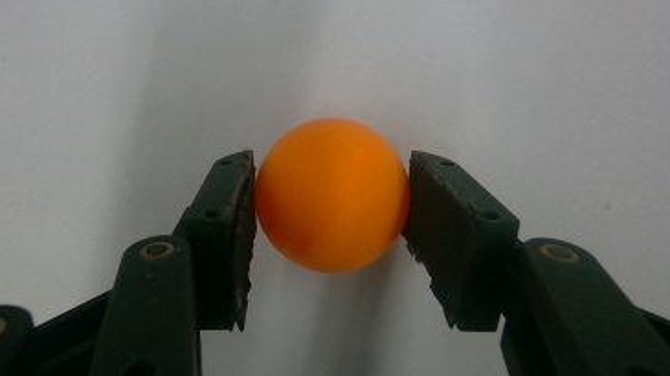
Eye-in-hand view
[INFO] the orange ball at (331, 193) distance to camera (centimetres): 8.4
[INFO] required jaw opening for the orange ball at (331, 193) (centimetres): 3.5
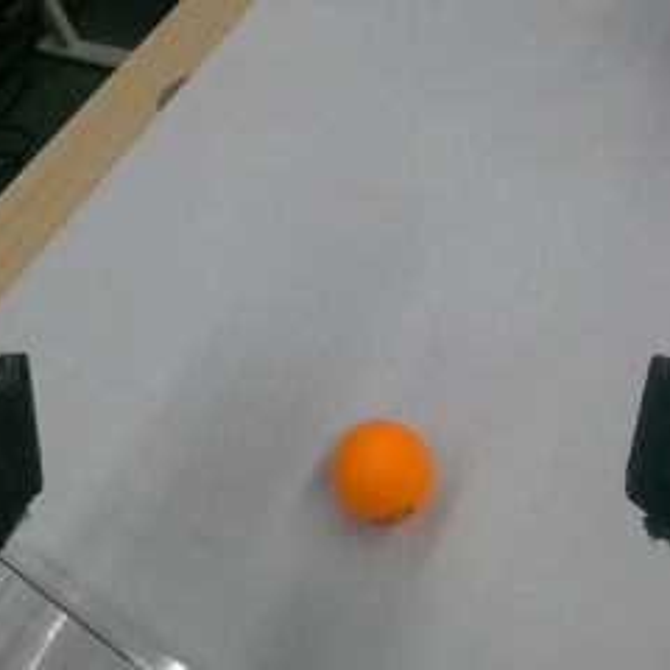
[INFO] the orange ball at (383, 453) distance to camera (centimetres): 23.1
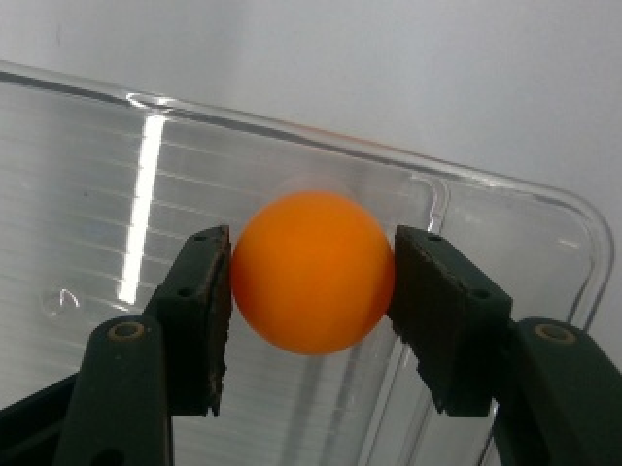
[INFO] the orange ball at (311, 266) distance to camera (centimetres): 8.4
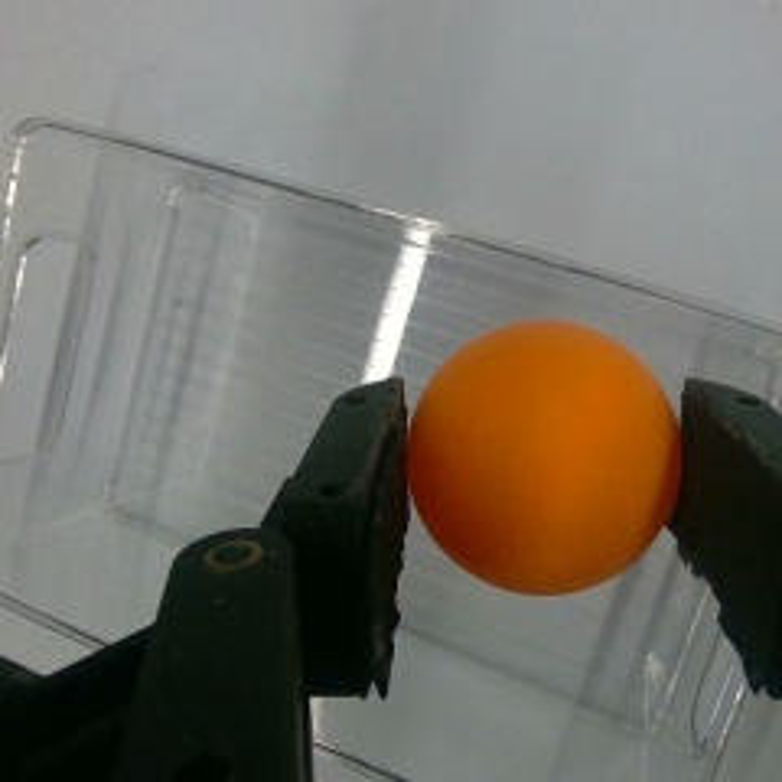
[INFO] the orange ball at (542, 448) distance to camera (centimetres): 8.4
